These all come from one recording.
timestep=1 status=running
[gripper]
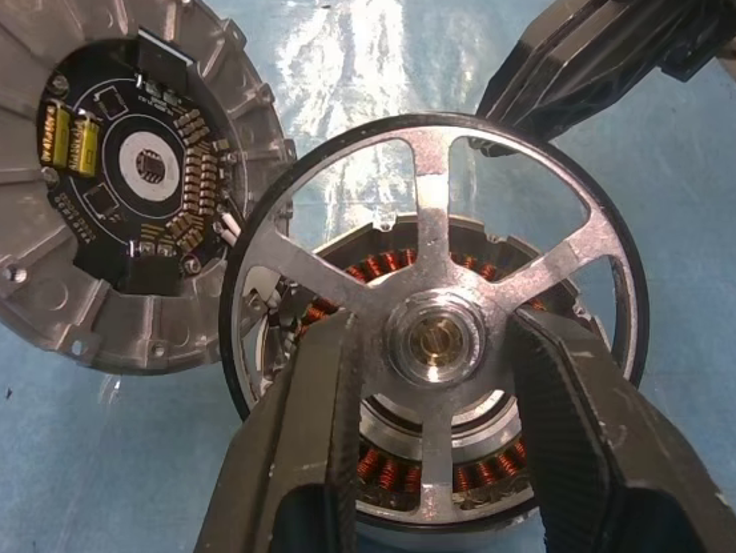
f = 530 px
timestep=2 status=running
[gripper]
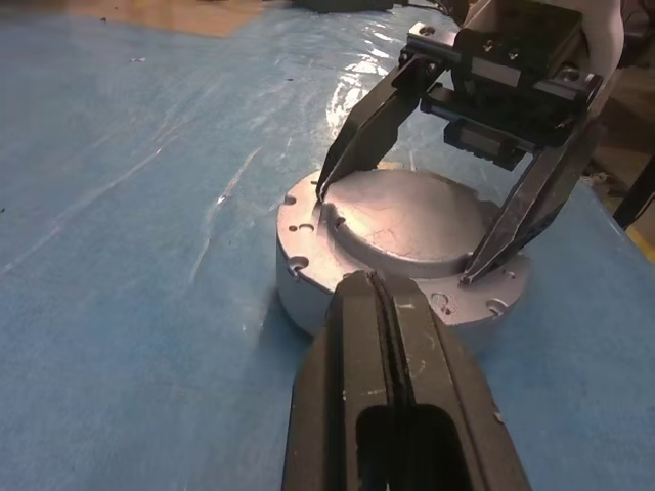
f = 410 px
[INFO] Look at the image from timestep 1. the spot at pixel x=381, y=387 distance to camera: 98 millimeters
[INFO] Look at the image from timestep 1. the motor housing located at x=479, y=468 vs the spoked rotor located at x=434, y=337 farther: the motor housing
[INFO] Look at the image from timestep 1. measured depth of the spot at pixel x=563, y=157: 89 millimeters
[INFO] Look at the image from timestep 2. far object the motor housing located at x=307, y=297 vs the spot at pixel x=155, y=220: the spot at pixel x=155, y=220
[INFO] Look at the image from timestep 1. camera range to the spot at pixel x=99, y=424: 156 millimeters
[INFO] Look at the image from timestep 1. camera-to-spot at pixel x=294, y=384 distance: 71 millimeters
